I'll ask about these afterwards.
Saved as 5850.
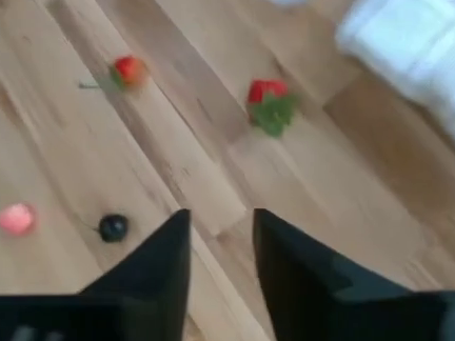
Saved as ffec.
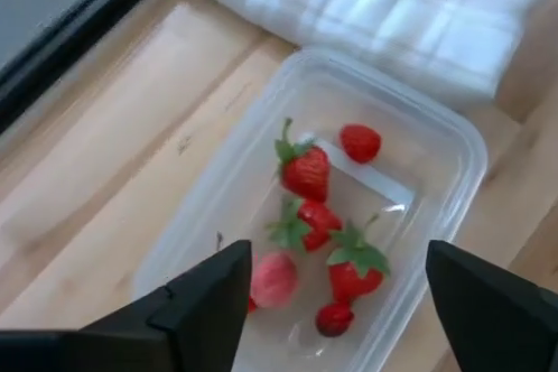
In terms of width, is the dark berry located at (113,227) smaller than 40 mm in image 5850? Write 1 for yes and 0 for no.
1
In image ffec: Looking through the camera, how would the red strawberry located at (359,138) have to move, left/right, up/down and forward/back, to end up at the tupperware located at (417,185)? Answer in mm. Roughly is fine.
right by 38 mm, down by 29 mm, forward by 11 mm
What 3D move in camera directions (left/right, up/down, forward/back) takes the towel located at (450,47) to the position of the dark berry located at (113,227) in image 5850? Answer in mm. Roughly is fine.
left by 212 mm, down by 118 mm, forward by 87 mm
